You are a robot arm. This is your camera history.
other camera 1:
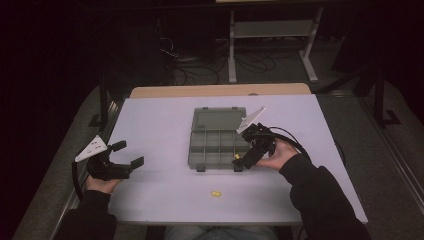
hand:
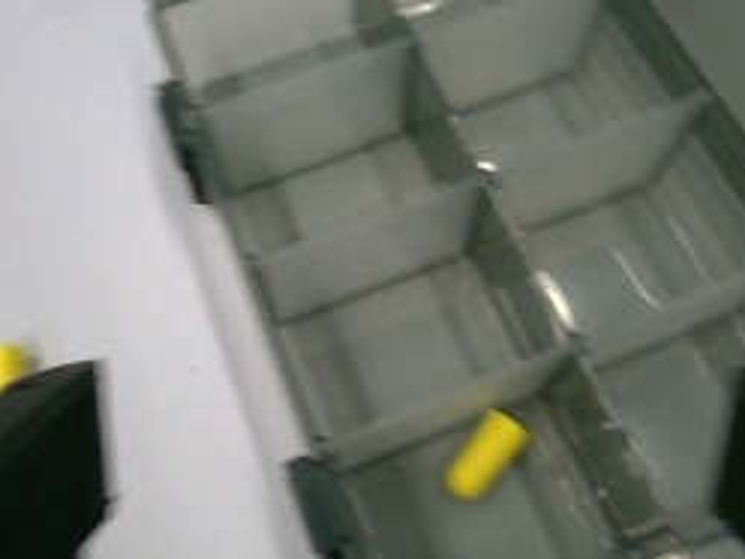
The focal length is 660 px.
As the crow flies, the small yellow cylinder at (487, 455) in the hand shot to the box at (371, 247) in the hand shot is 0.062 m.
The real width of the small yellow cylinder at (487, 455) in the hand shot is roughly 0.012 m.
